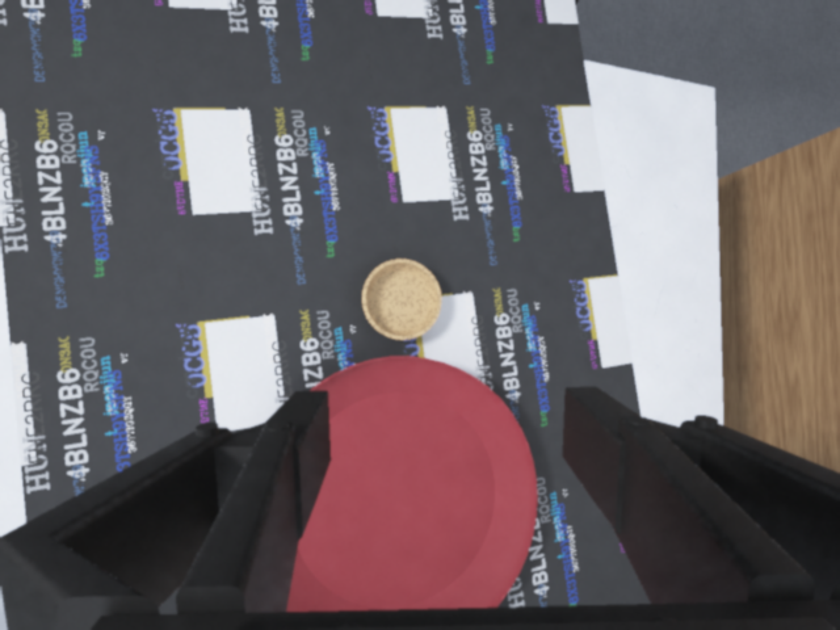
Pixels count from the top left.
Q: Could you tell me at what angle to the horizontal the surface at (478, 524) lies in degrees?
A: 0°
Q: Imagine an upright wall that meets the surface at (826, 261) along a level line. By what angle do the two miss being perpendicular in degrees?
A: 90°
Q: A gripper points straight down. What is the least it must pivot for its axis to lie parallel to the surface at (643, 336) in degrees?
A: 90°
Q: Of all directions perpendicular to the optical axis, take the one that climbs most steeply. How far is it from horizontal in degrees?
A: 15°
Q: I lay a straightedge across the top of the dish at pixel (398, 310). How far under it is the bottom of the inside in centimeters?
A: 1.1 cm
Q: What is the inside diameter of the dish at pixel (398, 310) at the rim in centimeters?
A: 5.4 cm
